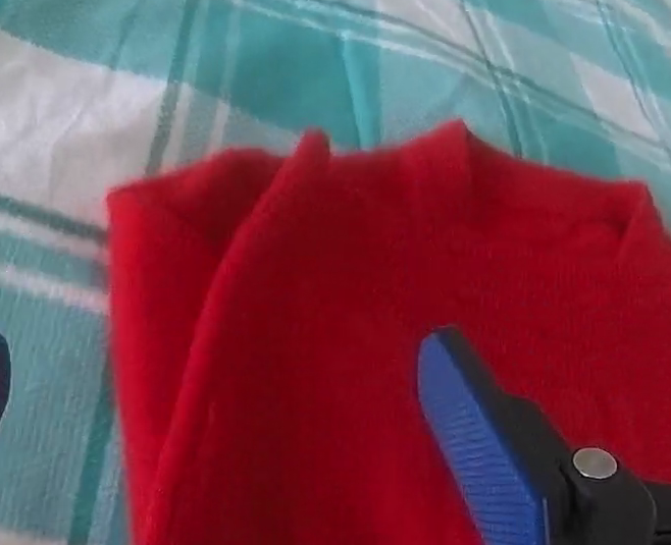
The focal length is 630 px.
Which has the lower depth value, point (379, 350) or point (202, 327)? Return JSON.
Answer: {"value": "point (202, 327)"}
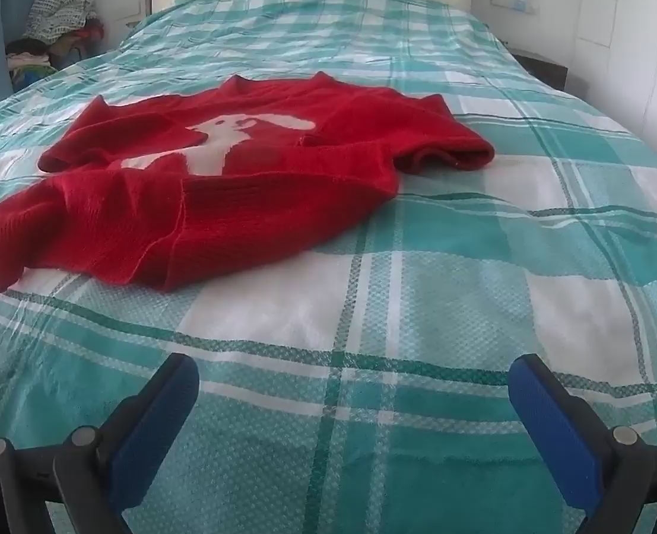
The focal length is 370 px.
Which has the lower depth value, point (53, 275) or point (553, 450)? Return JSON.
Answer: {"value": "point (553, 450)"}
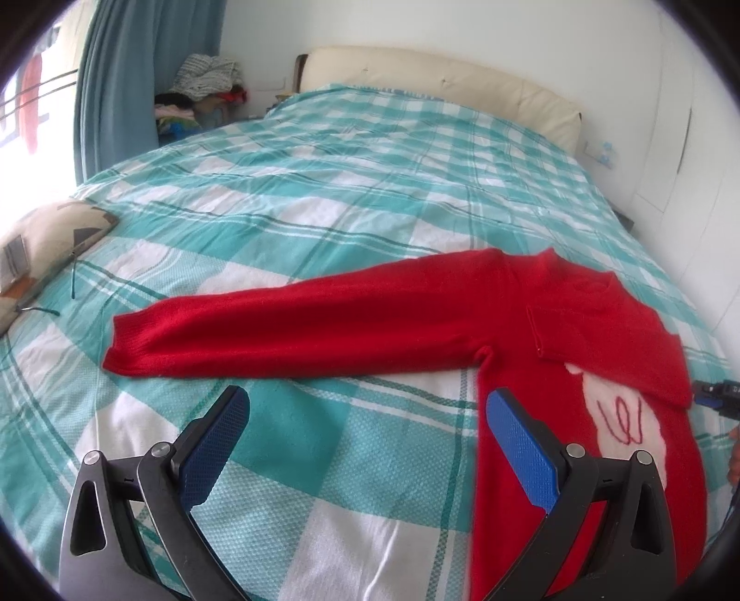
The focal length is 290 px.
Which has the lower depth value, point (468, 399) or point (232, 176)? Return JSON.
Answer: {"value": "point (468, 399)"}
